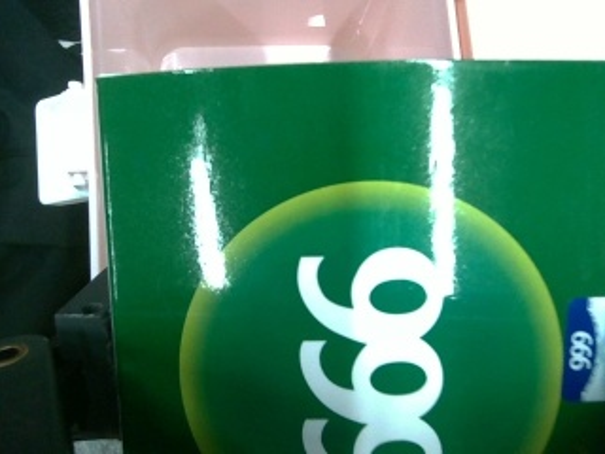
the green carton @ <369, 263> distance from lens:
6.2 centimeters.
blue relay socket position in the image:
Can't see any blue relay socket.
